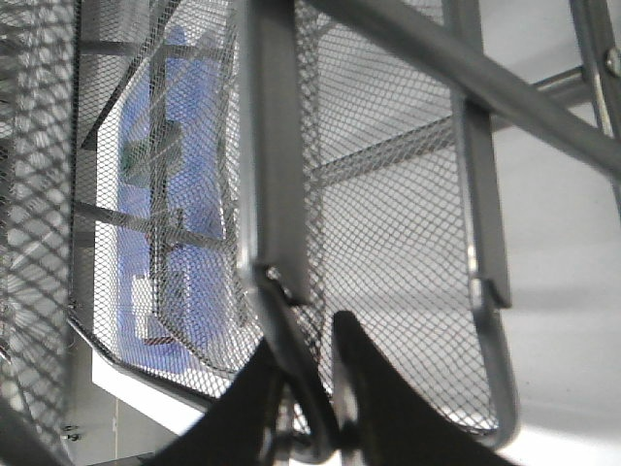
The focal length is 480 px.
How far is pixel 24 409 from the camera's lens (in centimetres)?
18.5

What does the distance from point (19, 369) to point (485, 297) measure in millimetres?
182

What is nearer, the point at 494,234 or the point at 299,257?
the point at 299,257

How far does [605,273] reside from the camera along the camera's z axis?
0.162 meters

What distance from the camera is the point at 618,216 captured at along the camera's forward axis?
0.511 ft

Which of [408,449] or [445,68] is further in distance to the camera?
[445,68]

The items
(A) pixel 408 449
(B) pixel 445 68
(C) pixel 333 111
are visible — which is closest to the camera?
(A) pixel 408 449

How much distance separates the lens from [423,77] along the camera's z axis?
21.8 cm

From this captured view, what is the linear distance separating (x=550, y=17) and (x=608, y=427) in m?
0.143

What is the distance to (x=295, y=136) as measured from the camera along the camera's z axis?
8.7cm

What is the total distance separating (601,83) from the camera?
0.144 meters

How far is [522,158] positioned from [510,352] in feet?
0.251

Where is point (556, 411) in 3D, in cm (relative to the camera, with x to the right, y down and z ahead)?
(9.0, 6.8, 17.4)

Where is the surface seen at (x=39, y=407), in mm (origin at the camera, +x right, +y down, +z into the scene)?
(-105, 73, 189)

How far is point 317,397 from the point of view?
89mm

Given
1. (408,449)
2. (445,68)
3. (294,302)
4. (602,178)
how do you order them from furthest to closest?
(602,178) > (445,68) > (294,302) > (408,449)

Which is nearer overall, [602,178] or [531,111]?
[531,111]

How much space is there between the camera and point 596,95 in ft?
0.471

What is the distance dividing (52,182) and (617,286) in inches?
8.82

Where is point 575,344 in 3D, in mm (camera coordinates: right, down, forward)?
(94, 43, 170)

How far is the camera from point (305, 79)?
0.103 metres

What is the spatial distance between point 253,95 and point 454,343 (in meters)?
0.166

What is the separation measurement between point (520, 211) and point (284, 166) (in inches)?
5.36
